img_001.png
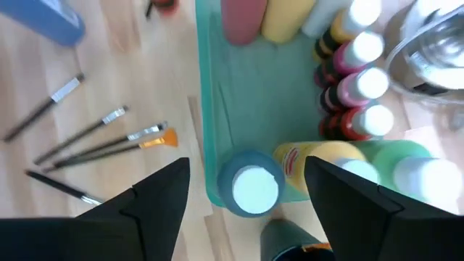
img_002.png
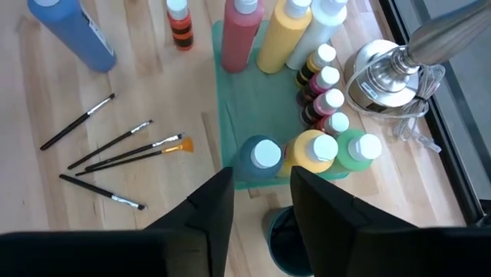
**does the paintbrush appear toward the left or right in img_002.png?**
Left

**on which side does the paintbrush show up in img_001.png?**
Left

